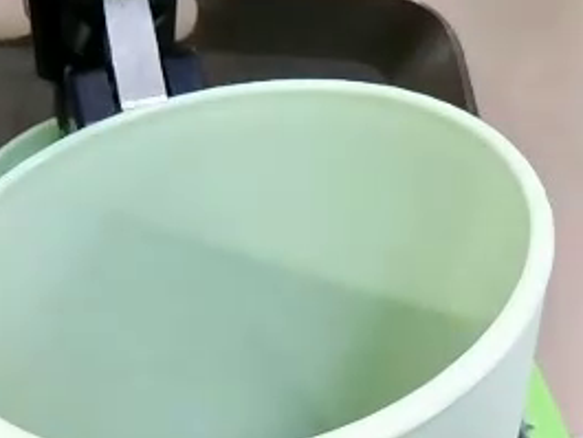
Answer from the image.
> How far is point (x=269, y=40) beyond the tumbler located at (x=249, y=322) as seen from the camera?
Around 160 mm
> If I'm looking through this camera, how far away is point (x=240, y=56)?
Around 306 mm
> Checking: how far is point (x=34, y=146) from my camera right now?
Around 220 mm
> Guess how far point (x=245, y=40) is from the lens.
Around 304 mm
